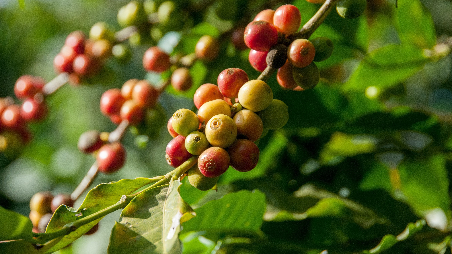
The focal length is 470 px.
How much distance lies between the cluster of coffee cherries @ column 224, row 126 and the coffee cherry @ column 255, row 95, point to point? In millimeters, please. 18 mm.
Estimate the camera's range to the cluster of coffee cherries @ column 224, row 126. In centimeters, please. 18.3 cm.
